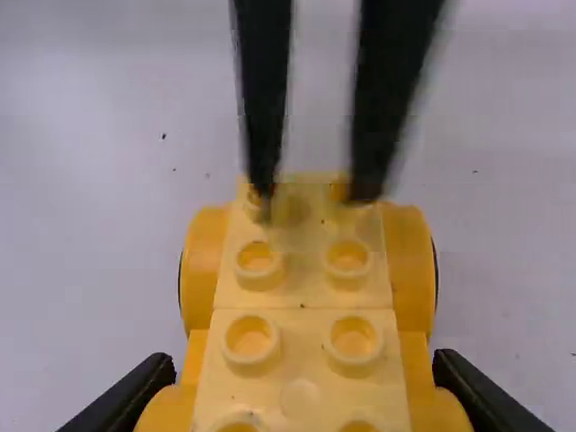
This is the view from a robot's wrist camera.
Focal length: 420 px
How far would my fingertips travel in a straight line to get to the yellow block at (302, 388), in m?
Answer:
0.03 metres
